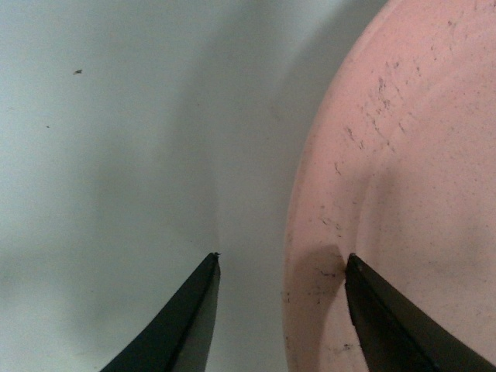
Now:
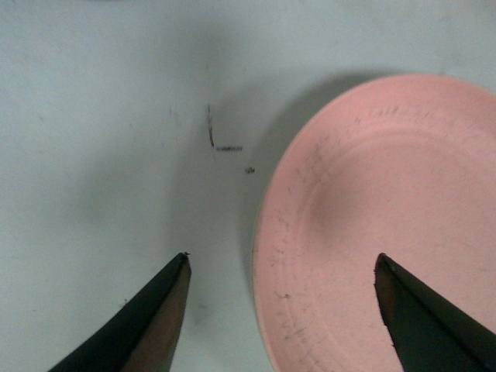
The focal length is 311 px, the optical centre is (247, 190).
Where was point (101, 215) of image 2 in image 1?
out of view
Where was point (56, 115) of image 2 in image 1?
out of view
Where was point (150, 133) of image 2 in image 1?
out of view
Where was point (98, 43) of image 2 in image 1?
out of view
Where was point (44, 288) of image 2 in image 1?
out of view
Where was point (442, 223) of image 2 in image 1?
out of view
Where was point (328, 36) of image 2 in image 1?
out of view
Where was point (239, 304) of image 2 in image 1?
out of view
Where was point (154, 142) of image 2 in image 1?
out of view
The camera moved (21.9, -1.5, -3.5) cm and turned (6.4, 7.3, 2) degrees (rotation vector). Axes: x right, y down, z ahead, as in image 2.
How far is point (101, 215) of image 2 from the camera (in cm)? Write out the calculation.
In image 1: out of view, so can't triangulate
Estimated depth ≈ 17.3 cm
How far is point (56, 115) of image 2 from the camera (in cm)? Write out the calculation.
In image 1: out of view, so can't triangulate
Estimated depth ≈ 17.6 cm
